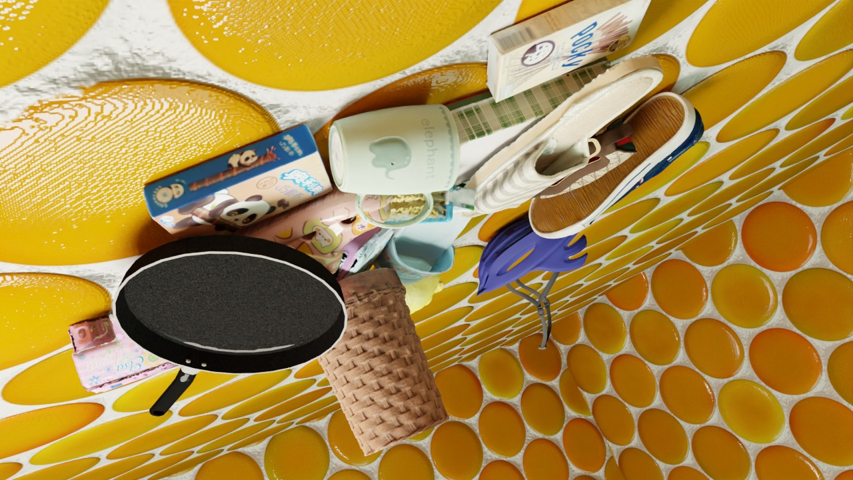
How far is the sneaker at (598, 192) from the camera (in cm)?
92.1
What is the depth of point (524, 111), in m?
0.647
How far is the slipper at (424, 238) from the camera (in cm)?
83.5
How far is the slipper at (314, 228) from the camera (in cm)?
64.2
